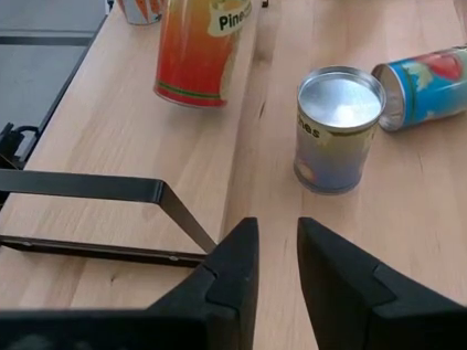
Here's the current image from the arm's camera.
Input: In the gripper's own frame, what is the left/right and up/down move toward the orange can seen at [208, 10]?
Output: 1.6 in left, then 3.1 in up.
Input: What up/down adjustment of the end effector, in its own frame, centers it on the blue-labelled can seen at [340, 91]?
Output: 0.8 in up.
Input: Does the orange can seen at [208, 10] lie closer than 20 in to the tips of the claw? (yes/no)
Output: Yes.
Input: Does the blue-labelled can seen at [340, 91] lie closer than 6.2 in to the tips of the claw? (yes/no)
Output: No.
